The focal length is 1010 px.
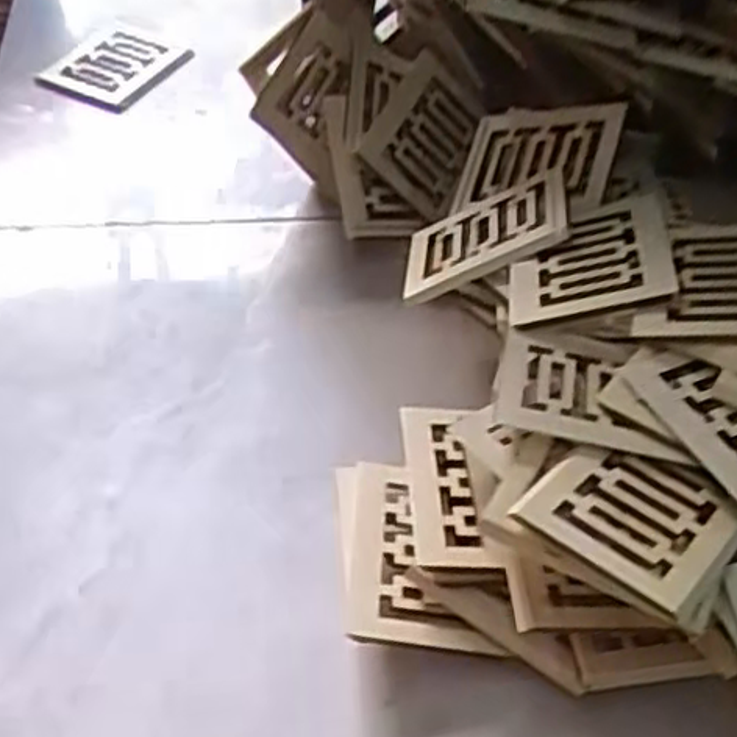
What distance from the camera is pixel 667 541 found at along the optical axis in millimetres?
324

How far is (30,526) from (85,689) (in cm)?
8.5

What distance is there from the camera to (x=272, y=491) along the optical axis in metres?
0.440

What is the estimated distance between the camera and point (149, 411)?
1.569 feet

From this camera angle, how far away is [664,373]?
1.212 feet

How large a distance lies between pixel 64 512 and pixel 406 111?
0.266m

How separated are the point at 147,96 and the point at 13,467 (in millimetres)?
279

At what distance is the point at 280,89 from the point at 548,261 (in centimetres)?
20.1

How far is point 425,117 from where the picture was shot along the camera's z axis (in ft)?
1.798

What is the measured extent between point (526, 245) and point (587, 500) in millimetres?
141

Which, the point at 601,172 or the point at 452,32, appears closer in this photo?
the point at 601,172

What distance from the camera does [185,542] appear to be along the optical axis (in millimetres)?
426

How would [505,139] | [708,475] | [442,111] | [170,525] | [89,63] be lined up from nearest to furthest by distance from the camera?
[708,475]
[170,525]
[505,139]
[442,111]
[89,63]

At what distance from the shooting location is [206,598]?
1.334 feet

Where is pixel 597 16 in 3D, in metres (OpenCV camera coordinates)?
(0.104, -0.159, 0.468)

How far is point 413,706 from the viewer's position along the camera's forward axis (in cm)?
36.9

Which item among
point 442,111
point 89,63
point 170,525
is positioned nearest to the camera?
point 170,525

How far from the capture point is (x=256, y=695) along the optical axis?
374 millimetres

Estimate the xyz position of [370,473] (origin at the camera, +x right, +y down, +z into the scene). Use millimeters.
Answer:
(1, 44, 416)

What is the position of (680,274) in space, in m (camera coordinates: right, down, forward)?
(0.125, -0.038, 0.400)

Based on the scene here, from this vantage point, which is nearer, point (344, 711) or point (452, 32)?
point (344, 711)

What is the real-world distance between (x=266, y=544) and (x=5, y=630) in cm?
10.7

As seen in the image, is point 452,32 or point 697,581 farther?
point 452,32
